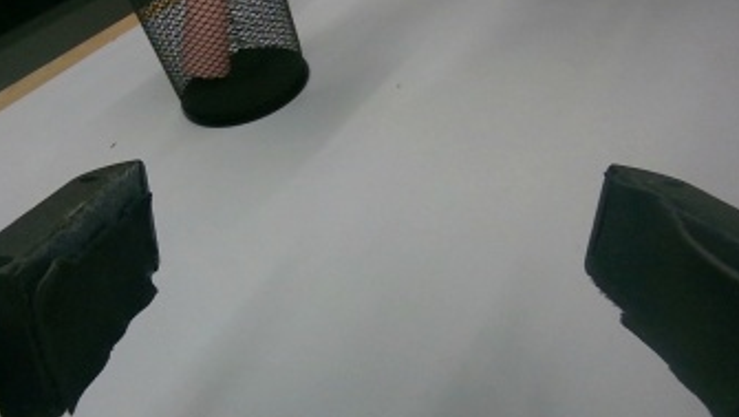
the spot at pixel (102, 201) or the spot at pixel (645, 102) in front	the spot at pixel (102, 201)
depth of the spot at pixel (316, 14)	36.4 cm
camera range to the spot at pixel (504, 290)	16.7 cm
lens-to-spot at pixel (285, 195) distance	21.9 cm
the spot at pixel (285, 69) distance to camera	27.7 cm
distance from the spot at pixel (645, 102) to the spot at pixel (102, 201)	23.2 cm
the spot at pixel (210, 34) depth from viewpoint	24.1 cm
